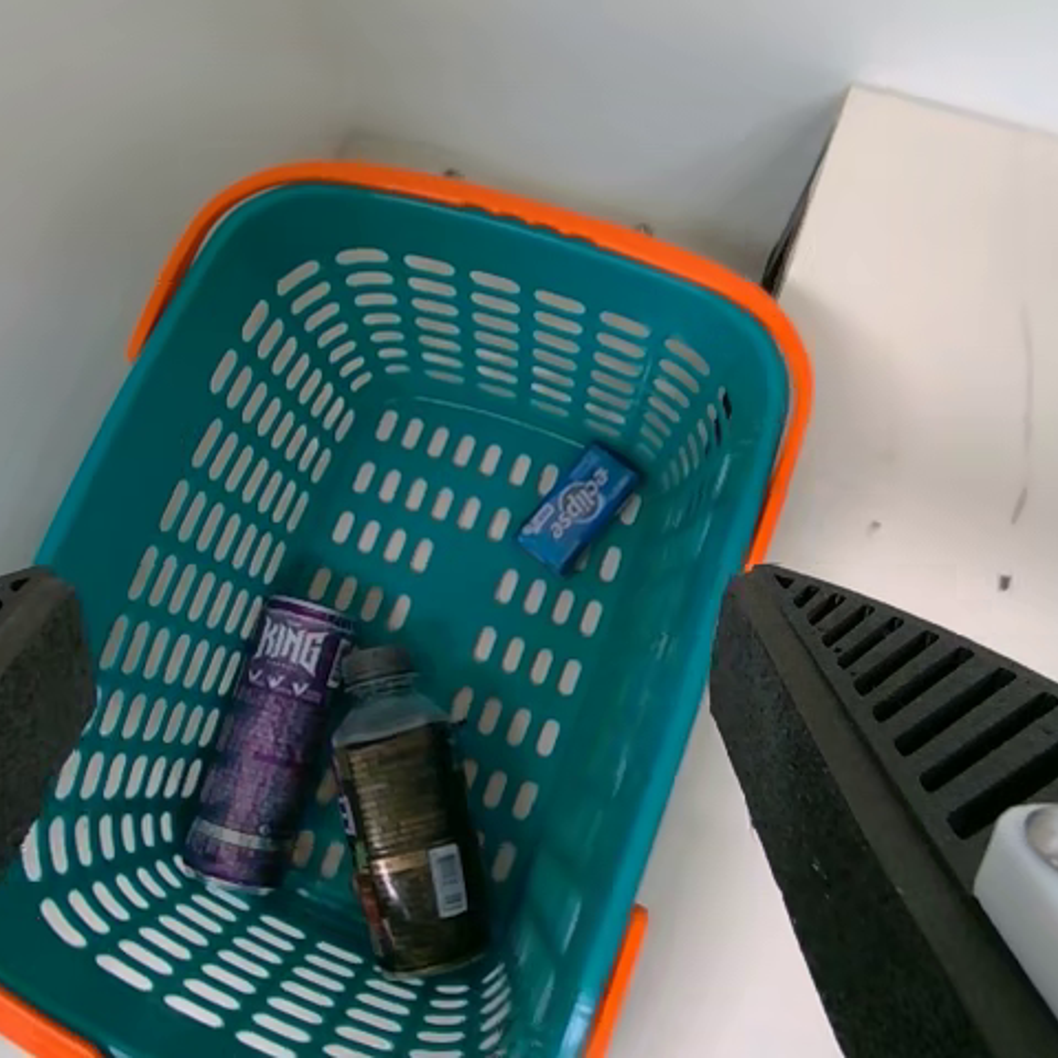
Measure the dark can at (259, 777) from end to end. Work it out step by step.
True size: about 15.0 cm
Opposite edges: (227, 883), (313, 605)
Size in the image = sqrt((313 - 227)^2 + (883 - 605)^2) = 291 px
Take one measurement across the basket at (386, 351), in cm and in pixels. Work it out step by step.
True size: about 25.7 cm
Opposite edges: (42, 548), (680, 754)
Size in the image = sqrt((680 - 42)^2 + (754 - 548)^2) = 670 px
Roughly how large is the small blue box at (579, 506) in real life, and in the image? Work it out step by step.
True size: about 7.8 cm
Opposite edges: (537, 557), (619, 459)
Size in the image = sqrt((619 - 537)^2 + (557 - 459)^2) = 128 px
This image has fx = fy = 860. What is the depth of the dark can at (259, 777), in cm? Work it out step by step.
Depth = focal length * true size / size in the image = 860 * 15.0 / 291 = 44.3 cm
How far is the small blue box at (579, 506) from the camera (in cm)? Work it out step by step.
Depth = focal length * true size / size in the image = 860 * 7.8 / 128 = 52.4 cm
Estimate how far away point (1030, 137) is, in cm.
41.9
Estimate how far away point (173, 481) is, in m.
0.398
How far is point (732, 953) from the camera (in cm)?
34.2
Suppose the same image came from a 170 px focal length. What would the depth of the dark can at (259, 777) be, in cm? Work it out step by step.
Depth = focal length * true size / size in the image = 170 * 15.0 / 291 = 8.8 cm
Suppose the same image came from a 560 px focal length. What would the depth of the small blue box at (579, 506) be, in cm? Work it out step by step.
Depth = focal length * true size / size in the image = 560 * 7.8 / 128 = 34.1 cm
